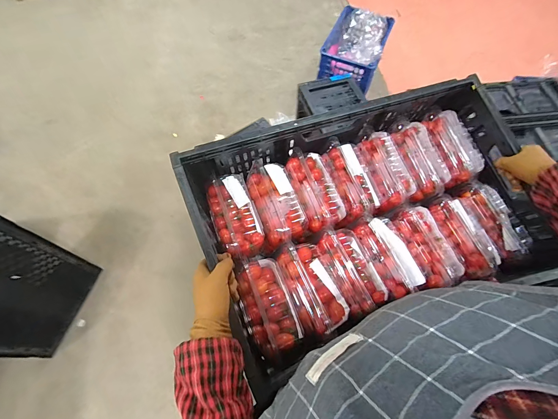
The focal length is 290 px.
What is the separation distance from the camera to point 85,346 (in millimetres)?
1228

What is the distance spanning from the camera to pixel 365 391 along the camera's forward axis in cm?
22.6

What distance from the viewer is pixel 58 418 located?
1.11 metres

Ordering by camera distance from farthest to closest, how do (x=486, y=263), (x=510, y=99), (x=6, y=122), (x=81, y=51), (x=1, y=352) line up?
(x=81, y=51)
(x=6, y=122)
(x=510, y=99)
(x=1, y=352)
(x=486, y=263)

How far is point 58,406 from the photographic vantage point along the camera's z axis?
1.14m

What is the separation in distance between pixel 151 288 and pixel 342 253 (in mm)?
1143

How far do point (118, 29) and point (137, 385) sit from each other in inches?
92.58

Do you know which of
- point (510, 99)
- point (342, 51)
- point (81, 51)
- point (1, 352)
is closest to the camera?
point (1, 352)

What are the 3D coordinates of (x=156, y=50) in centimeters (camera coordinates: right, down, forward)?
(-88.3, -114.5, 208.0)

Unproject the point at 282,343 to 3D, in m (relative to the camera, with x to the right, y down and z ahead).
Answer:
(0.005, 0.216, 0.466)

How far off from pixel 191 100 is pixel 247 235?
5.183 feet

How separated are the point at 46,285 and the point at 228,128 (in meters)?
1.16

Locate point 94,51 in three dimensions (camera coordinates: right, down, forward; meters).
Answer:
(-1.309, -1.120, 2.056)

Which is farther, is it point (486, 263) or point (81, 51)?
point (81, 51)

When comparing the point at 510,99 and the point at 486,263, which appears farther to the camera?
the point at 510,99

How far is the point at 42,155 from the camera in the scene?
1692 millimetres

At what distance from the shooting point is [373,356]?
0.819 ft

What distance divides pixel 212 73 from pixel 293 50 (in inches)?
26.38

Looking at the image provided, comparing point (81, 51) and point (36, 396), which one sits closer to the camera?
point (36, 396)

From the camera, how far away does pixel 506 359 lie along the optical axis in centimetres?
19.9

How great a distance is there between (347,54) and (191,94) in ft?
3.51

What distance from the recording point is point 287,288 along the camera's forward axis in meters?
0.49

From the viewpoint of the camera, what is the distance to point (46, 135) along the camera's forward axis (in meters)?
1.77
